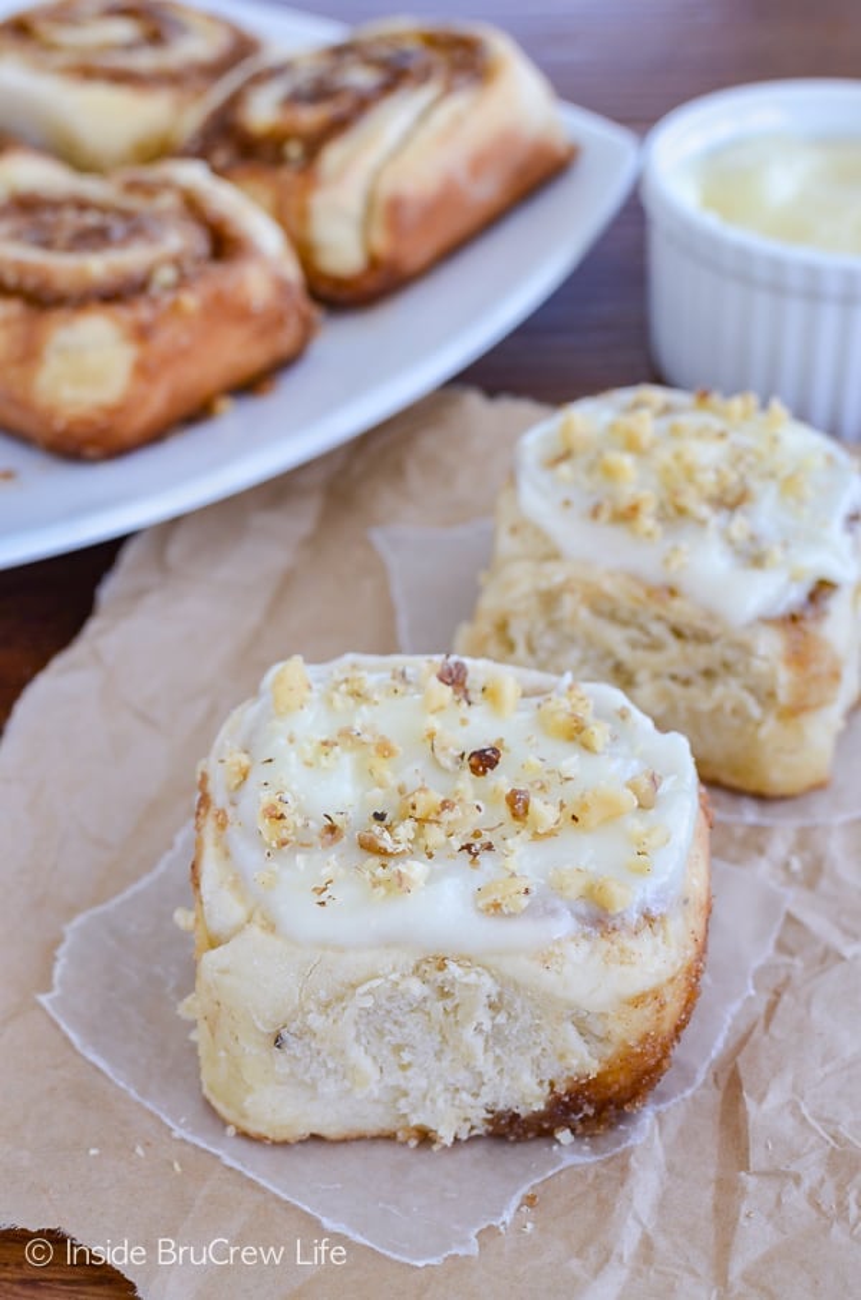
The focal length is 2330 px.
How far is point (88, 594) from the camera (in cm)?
42.1
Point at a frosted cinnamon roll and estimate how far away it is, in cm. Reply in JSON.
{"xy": [442, 901], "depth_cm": 31.8}
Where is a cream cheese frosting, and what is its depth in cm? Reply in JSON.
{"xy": [444, 807], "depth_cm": 32.5}
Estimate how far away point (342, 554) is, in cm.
42.8
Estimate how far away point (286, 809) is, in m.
0.327
